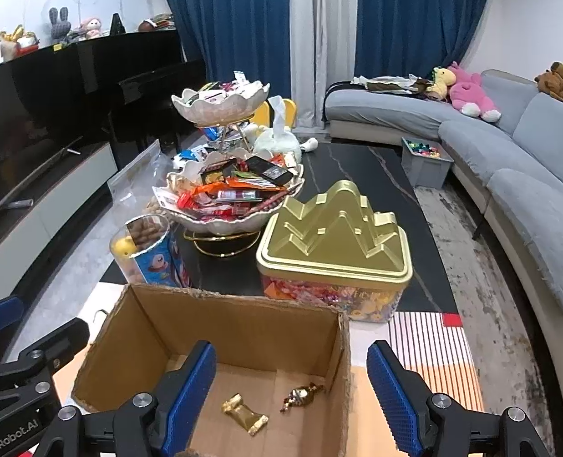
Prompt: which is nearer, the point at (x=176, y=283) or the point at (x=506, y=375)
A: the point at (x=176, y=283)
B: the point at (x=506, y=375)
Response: A: the point at (x=176, y=283)

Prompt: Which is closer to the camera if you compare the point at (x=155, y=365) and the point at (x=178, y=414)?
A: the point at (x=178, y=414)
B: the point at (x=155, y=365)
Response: A: the point at (x=178, y=414)

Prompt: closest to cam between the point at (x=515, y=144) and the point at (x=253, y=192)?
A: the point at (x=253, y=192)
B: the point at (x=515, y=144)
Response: A: the point at (x=253, y=192)

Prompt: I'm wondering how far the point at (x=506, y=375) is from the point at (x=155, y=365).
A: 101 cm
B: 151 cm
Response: A: 101 cm

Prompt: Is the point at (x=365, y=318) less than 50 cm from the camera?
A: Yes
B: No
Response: A: Yes

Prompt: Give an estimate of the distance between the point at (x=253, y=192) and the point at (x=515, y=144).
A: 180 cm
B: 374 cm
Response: A: 180 cm

